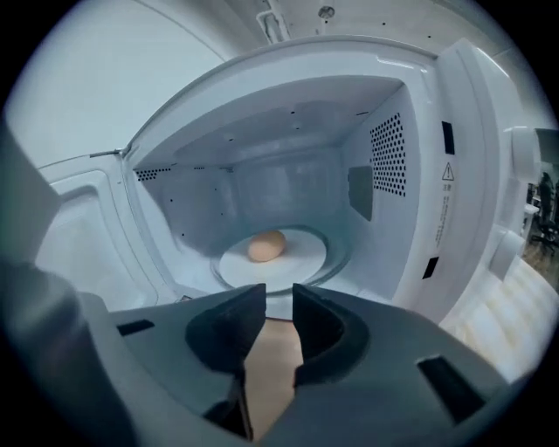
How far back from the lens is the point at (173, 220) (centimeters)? 18.5 cm.
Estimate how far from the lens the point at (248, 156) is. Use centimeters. 29.5 cm.
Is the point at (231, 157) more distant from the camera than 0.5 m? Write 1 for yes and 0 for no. 0
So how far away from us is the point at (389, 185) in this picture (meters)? 0.102 m.
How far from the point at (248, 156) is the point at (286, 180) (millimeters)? 118 mm.
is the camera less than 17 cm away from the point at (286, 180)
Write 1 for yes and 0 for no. 0
